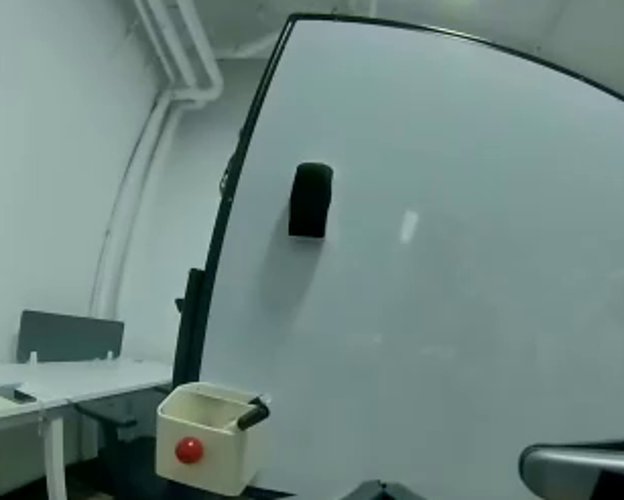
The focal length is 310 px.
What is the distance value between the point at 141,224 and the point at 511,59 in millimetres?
2404

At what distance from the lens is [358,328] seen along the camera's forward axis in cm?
41.4

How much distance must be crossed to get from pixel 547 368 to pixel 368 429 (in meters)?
0.295

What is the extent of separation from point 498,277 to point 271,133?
434 mm

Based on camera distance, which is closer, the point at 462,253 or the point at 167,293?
the point at 462,253

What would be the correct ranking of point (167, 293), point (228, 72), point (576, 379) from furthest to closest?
1. point (228, 72)
2. point (167, 293)
3. point (576, 379)

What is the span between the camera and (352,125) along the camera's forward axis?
20.27 inches

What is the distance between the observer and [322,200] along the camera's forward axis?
442 mm

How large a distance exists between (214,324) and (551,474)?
0.444 m

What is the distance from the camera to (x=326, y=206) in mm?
441

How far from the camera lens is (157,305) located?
214.8 cm

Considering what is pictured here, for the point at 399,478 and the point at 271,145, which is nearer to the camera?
the point at 399,478

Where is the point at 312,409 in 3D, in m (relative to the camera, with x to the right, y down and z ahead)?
(-0.006, 0.220, 0.391)

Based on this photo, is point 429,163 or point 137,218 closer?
point 429,163

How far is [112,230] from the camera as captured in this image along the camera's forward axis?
204.3 cm

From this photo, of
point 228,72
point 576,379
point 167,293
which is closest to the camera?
point 576,379

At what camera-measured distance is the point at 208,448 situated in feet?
0.995

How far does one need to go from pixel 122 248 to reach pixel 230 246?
81.60 inches

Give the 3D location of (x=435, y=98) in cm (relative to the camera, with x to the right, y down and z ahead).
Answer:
(20.5, -27.9, 51.5)

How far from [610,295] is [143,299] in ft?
8.275

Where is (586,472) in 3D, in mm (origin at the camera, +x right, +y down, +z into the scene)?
(118, 92, 76)

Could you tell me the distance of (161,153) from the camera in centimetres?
241.1

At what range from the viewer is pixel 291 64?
0.581 metres
